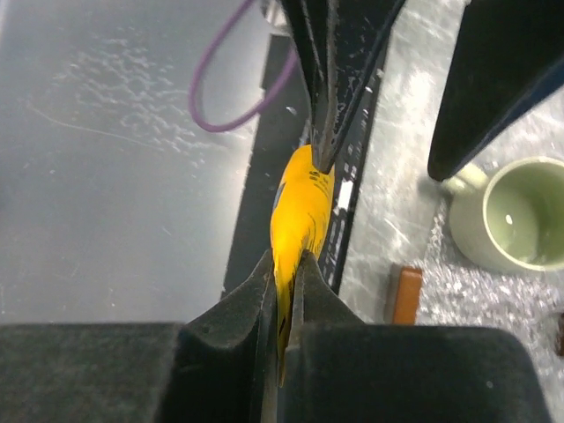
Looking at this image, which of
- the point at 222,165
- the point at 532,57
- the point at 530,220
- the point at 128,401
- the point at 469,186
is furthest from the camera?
the point at 222,165

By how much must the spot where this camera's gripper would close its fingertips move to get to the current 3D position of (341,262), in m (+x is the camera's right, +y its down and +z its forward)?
(0.060, 0.036, 0.256)

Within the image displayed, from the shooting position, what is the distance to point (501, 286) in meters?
0.374

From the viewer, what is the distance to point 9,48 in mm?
507

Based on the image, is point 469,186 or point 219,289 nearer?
point 469,186

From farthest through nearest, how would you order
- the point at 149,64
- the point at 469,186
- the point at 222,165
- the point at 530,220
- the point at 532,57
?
the point at 149,64, the point at 222,165, the point at 530,220, the point at 469,186, the point at 532,57

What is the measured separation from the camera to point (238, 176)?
43.2 cm

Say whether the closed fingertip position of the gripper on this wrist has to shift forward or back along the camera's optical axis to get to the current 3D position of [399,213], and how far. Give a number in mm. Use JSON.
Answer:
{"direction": "forward", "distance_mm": 251}

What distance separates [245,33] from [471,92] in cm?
36.2

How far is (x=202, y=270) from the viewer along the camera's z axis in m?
0.430

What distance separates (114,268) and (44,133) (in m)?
0.192

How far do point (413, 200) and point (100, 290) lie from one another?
36.7 centimetres

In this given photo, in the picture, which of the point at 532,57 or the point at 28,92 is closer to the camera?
the point at 532,57

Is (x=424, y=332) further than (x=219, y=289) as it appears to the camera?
No

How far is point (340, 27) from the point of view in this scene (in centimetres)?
10.2

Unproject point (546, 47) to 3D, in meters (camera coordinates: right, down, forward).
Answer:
(0.080, -0.050, 0.110)

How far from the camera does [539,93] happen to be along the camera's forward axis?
121mm

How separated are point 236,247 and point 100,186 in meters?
0.183

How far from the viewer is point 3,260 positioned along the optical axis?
47.9 cm

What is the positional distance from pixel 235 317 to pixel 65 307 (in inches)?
17.89

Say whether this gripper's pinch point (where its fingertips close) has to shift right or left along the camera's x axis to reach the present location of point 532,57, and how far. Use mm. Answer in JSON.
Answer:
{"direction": "right", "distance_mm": 75}

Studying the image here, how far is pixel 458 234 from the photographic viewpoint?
14.12 inches

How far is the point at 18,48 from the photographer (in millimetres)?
505

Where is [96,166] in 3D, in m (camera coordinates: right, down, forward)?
(-0.220, -0.053, 0.466)

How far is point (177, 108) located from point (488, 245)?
1.179 ft

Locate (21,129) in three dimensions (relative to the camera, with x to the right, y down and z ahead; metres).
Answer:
(-0.323, -0.101, 0.492)

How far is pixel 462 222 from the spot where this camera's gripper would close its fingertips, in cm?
25.2
